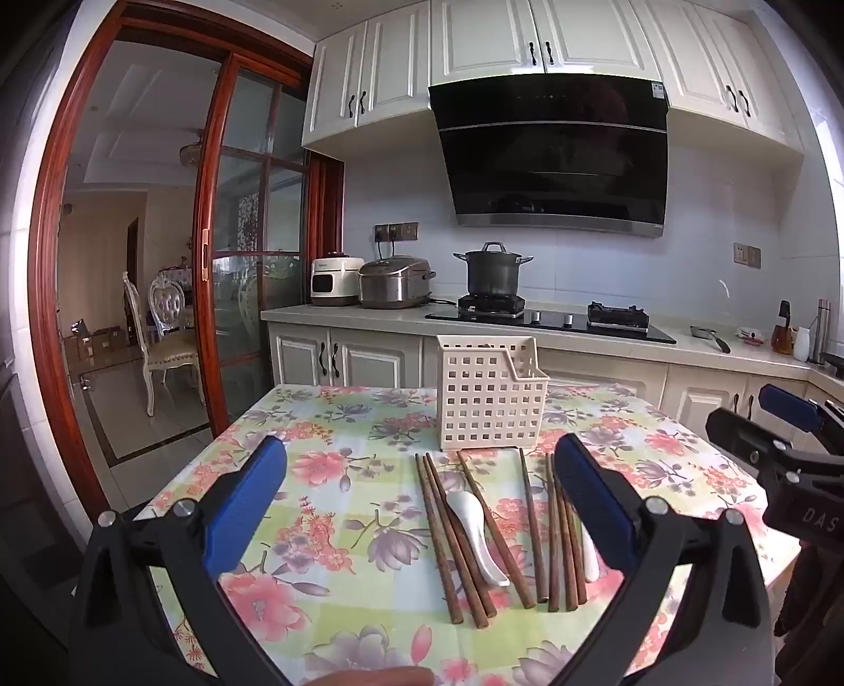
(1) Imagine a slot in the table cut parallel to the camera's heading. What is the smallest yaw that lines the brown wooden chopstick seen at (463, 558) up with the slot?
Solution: about 9 deg
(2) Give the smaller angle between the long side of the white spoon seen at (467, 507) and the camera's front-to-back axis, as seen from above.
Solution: about 14 deg
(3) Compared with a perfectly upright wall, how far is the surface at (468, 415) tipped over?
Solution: about 3 deg
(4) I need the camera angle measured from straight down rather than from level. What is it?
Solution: about 78 deg
